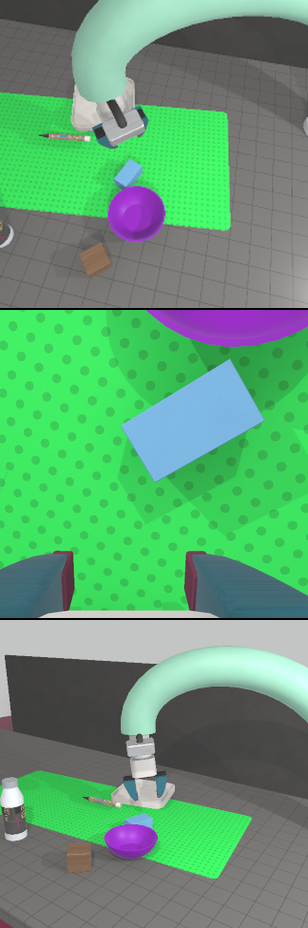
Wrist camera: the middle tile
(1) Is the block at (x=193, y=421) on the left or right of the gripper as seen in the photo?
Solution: Pretty sure it's right.
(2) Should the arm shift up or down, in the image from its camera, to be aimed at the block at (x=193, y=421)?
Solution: Up, in the camera frame.
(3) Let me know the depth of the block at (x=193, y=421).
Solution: I'd say 5.9 in.
